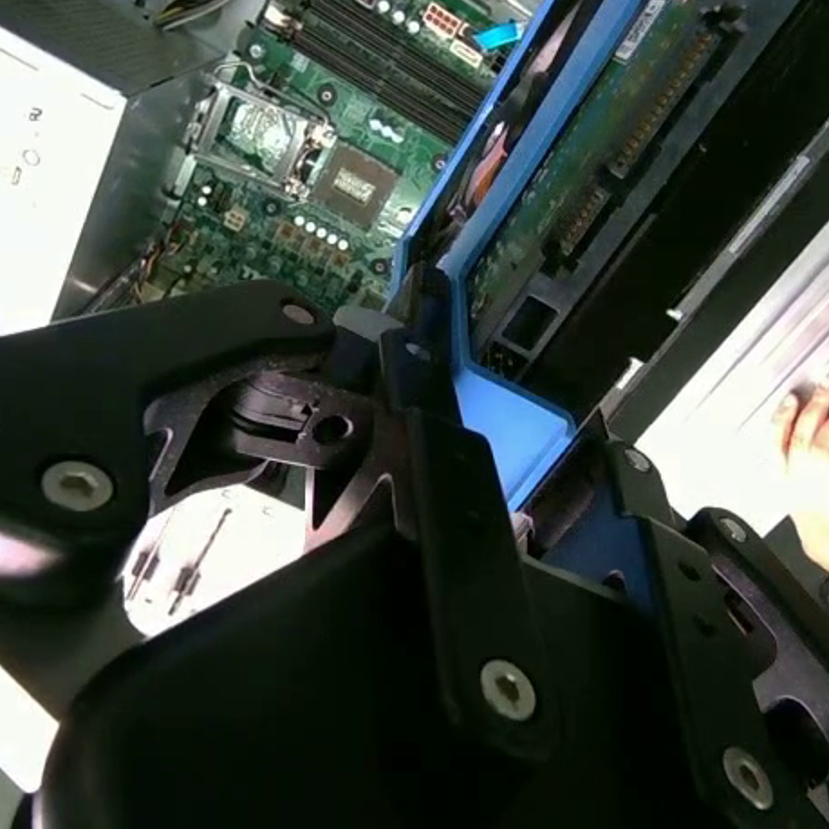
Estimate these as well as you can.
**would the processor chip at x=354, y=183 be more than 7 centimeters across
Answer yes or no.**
no

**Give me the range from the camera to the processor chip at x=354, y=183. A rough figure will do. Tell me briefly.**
Measured from the camera, the processor chip at x=354, y=183 is 43 centimeters away.

